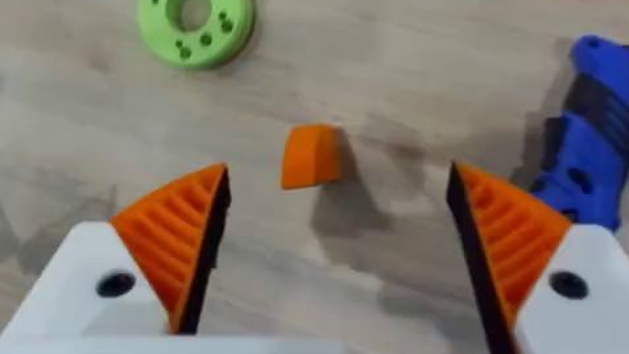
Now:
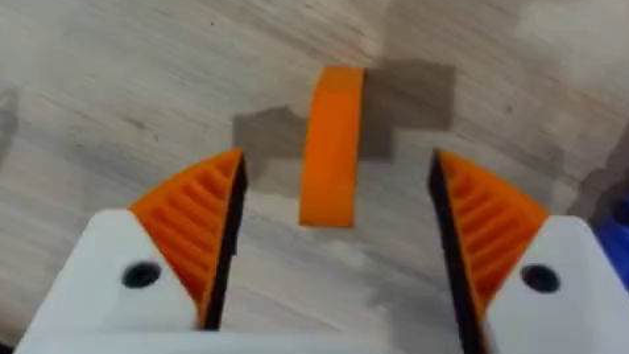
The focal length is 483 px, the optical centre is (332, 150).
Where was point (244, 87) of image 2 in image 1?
[261, 156]
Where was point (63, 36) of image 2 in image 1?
[148, 145]
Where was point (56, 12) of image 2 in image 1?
[144, 131]
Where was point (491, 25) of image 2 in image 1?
[411, 84]
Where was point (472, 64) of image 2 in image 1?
[406, 110]
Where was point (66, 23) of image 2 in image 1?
[150, 137]
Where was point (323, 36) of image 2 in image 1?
[307, 112]
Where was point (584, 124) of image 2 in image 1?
[495, 136]
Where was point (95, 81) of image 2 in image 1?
[167, 171]
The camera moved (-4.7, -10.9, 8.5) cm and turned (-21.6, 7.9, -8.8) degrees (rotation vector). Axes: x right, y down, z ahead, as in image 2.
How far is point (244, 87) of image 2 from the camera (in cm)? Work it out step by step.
In image 1: (261, 156)
Lens distortion: small
Without the rotation = (261, 156) rotated by (21.6, -7.9, 8.8) degrees = (197, -55)
Shift in y = -55 − 87 = -142 px
Pixels from centre = -55 − 150 = -205 px
Depth = (focal length × move down − pixels from centre × move ahead) / shift = (483 × (-10.9) − (-205) × 8.5) / (-142) = (-5264.7 − (-1742.5)) / (-142) = -3522.2 / (-142) = 24.8 cm
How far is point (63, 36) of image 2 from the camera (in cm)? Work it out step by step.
In image 1: (148, 145)
Lens distortion: small
Without the rotation = (148, 145) rotated by (21.6, -7.9, 8.8) degrees = (63, -94)
Shift in y = -94 − 36 = -130 px
Pixels from centre = -94 − 150 = -244 px
Depth = (focal length × move down − pixels from centre × move ahead) / shift = (483 × (-10.9) − (-244) × 8.5) / (-130) = (-5264.7 − (-2074)) / (-130) = -3190.7 / (-130) = 24.5 cm
